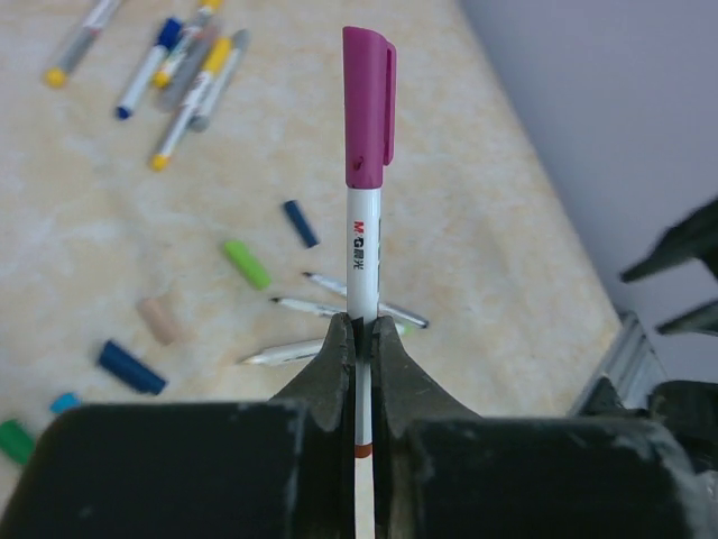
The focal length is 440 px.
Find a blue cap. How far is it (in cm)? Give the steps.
Pixel: (116, 359)
Endpoints: (102, 350), (159, 391)
Span in the image = sqrt((159 - 102)**2 + (391 - 350)**2) = 70 px
True span ~ 3.9 cm
Distance = focal length * true span / span in the image = 440 * 3.9 / 70 = 24.5 cm
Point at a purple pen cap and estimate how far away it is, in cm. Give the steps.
Pixel: (370, 55)
Endpoints: (368, 30), (372, 188)
Span in the image = sqrt((372 - 368)**2 + (188 - 30)**2) = 158 px
True span ~ 4.1 cm
Distance = focal length * true span / span in the image = 440 * 4.1 / 158 = 11.4 cm
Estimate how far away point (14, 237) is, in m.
0.24
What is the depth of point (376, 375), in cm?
9.5
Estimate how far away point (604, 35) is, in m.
0.66
